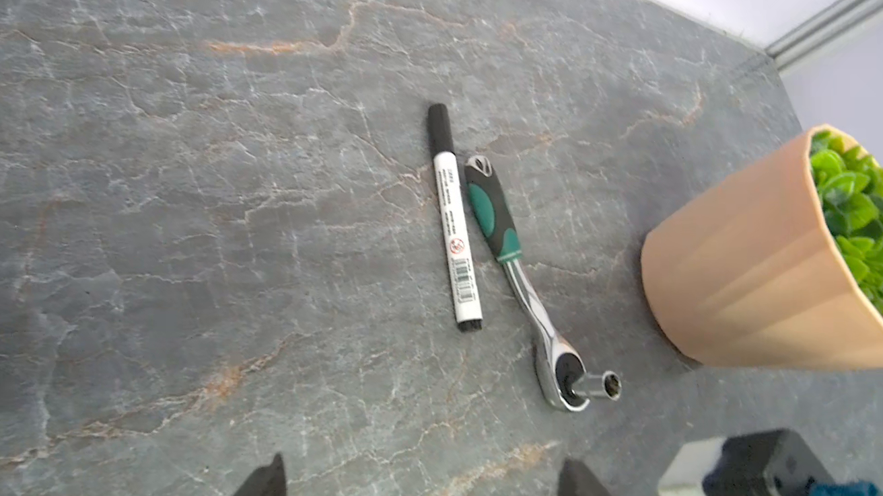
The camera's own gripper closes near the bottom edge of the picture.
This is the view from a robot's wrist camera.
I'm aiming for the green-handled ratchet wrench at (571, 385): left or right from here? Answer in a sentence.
The lateral correction needed for the green-handled ratchet wrench at (571, 385) is to the right.
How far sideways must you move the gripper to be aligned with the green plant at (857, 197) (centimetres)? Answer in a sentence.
The horizontal offset in the image from the tool tip to the green plant at (857, 197) is 25 cm right.
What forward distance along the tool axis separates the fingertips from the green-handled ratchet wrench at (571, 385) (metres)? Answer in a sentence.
Looking down the gripper's axis, the fingertips are behind the green-handled ratchet wrench at (571, 385) by 0.13 m.
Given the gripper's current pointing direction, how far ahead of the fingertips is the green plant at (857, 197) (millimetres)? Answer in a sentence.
To be level with the green plant at (857, 197), the gripper must still advance 170 mm.
